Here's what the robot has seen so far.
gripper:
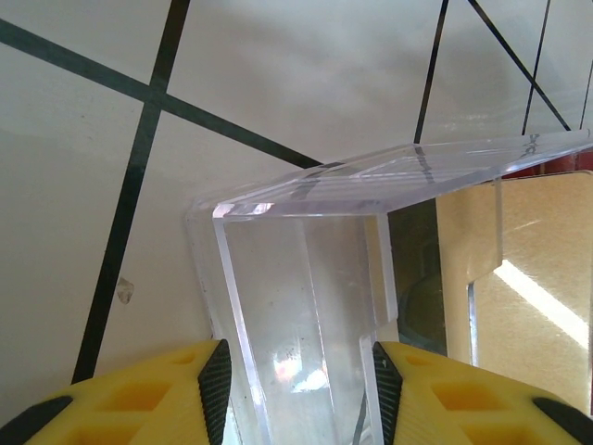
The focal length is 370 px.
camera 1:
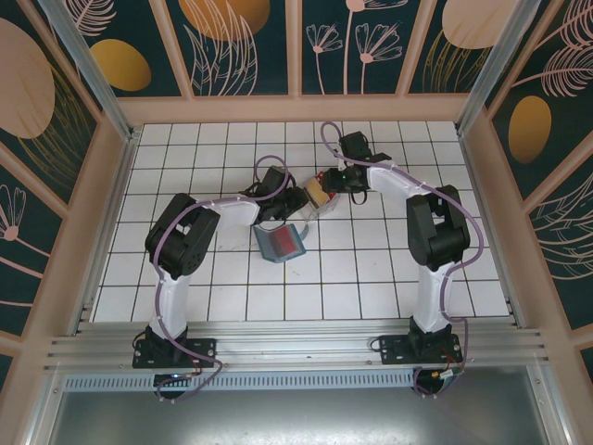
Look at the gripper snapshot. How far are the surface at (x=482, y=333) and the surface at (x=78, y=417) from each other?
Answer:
9 centimeters
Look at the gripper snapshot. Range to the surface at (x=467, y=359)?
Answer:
10 centimeters
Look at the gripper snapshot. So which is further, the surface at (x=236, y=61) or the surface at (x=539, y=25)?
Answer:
the surface at (x=539, y=25)
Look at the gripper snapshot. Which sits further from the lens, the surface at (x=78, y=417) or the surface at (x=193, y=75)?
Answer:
the surface at (x=193, y=75)
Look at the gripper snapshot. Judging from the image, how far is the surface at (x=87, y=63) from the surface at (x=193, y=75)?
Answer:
2 centimeters
